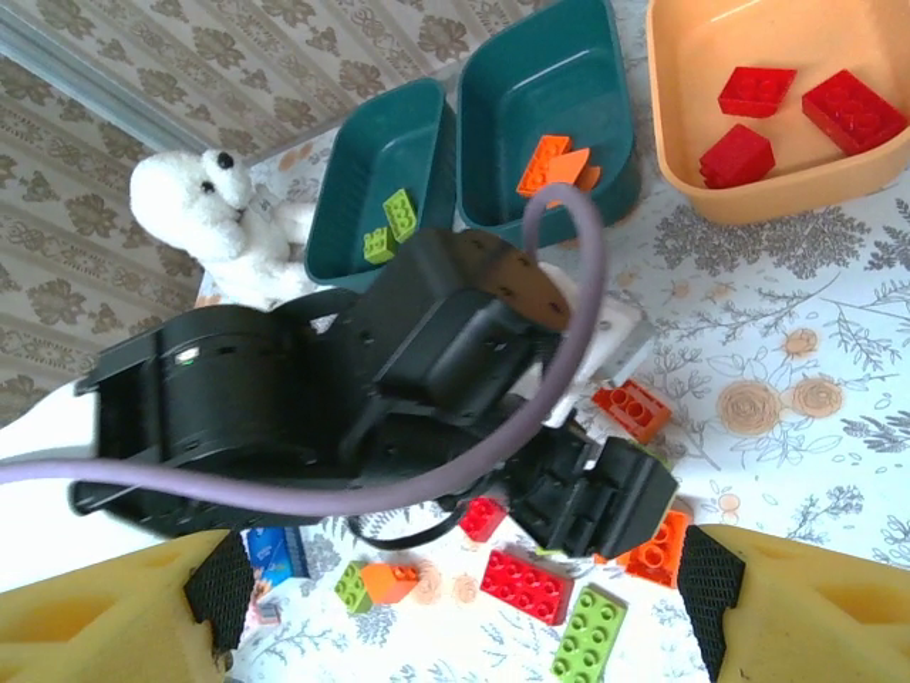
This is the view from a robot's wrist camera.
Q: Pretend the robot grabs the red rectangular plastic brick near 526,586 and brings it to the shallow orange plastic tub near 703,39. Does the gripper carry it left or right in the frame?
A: right
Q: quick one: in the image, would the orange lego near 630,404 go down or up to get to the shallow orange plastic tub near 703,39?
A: up
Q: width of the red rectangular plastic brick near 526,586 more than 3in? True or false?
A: false
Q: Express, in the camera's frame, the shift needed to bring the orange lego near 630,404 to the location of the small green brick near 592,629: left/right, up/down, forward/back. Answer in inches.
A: left: 1.3in / down: 5.9in / back: 1.0in
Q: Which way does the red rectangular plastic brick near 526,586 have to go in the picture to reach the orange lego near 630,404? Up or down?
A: up
